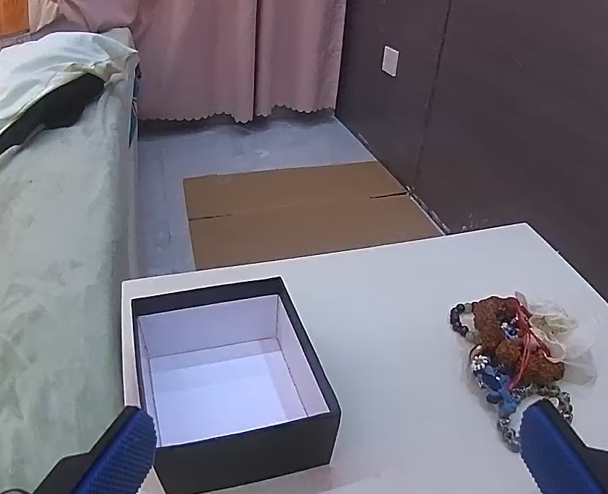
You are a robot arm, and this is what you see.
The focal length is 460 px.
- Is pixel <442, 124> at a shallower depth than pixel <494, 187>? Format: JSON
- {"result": false}
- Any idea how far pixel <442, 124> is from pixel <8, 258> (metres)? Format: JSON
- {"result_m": 1.131}
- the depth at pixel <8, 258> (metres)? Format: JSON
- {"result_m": 0.412}
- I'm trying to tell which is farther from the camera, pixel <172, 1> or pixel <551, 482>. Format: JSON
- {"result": "pixel <172, 1>"}
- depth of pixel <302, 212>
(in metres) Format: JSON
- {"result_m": 1.338}
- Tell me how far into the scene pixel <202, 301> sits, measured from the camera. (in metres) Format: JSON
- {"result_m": 0.310}
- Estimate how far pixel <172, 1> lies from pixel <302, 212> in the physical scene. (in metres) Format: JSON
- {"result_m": 0.908}
